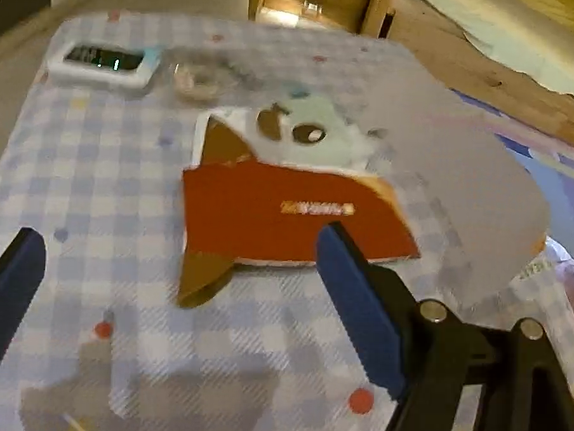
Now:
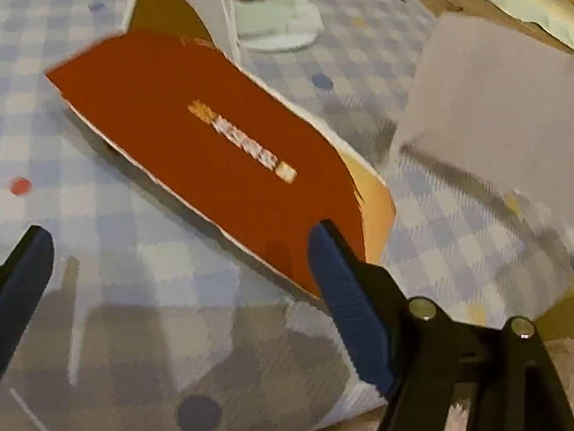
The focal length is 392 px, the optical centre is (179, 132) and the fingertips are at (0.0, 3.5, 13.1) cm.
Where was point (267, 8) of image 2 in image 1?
[324, 148]
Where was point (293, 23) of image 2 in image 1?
[349, 166]
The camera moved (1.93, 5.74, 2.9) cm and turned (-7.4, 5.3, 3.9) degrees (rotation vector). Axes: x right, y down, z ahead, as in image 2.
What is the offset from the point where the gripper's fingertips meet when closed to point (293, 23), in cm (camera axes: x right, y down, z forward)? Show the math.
In image 1: (349, 166)
Lens distortion: too large to triangulate
Depth: about 24.6 cm
Right of the camera: about 7.6 cm
Down from the camera: about -7.3 cm
Offset = (right, down, depth) - fingertips = (7.6, -7.3, 24.6) - (0.0, 3.5, 13.1) = (7.6, -10.8, 11.5) cm
Is that point where the fingertips would close? no
